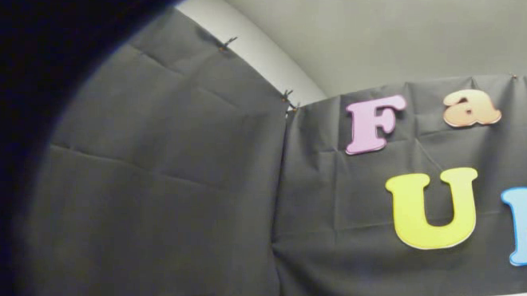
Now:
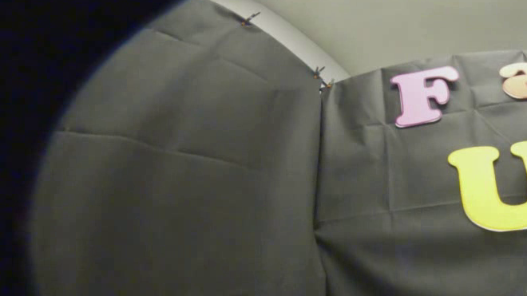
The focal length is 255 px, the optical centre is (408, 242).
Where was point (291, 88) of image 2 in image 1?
[260, 113]
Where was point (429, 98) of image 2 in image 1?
[377, 127]
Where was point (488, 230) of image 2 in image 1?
[415, 248]
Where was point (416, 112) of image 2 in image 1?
[364, 140]
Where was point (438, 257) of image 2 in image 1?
[372, 269]
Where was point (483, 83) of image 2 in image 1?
[428, 111]
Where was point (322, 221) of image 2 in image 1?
[278, 235]
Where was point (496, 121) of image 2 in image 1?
[432, 149]
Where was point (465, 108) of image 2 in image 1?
[408, 136]
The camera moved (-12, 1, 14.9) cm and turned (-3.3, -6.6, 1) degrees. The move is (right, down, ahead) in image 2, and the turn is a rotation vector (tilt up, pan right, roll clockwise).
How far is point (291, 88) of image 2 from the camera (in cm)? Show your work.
Match in image 1: (260, 113)
Lens distortion: too large to triangulate
Depth ≈ 82.4 cm
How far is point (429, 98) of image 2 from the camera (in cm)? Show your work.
Match in image 1: (377, 127)
Lens distortion: too large to triangulate
Depth ≈ 92.8 cm
